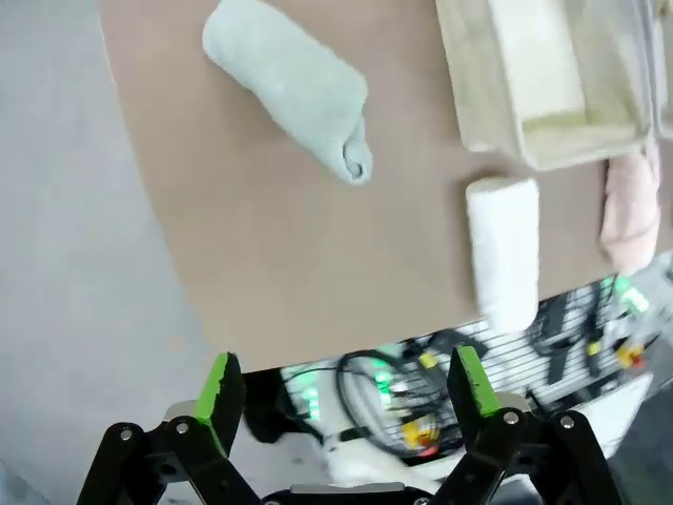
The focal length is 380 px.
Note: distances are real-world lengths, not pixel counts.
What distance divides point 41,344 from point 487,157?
2.115 meters

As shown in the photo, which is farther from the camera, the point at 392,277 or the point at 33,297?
the point at 33,297

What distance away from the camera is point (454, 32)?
0.364 metres

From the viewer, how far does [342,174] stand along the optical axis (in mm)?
243

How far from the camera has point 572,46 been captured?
1.265 feet

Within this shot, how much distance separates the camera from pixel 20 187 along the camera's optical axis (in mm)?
1192

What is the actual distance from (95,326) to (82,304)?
126 mm

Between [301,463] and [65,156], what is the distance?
2.077 metres

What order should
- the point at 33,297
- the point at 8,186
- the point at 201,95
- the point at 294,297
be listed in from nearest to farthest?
the point at 201,95, the point at 294,297, the point at 8,186, the point at 33,297

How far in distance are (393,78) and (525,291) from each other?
31.8 centimetres

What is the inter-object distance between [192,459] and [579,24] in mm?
565

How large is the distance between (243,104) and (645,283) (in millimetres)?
974

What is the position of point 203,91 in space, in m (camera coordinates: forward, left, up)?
(0.389, 0.149, 0.189)

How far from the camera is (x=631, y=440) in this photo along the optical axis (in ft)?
7.539

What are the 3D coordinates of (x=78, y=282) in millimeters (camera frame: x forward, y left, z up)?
(1411, 1127, -111)

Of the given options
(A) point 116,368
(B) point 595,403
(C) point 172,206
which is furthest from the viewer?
(A) point 116,368

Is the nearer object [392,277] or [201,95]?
[201,95]

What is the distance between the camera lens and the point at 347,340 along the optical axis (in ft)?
1.840

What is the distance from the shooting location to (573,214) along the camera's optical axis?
50.7cm

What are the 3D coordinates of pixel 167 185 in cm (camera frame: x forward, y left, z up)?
(43.2, 20.5, 8.8)

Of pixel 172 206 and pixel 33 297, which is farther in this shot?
pixel 33 297

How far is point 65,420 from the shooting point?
70.60 inches

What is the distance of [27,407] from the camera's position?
5.680 feet
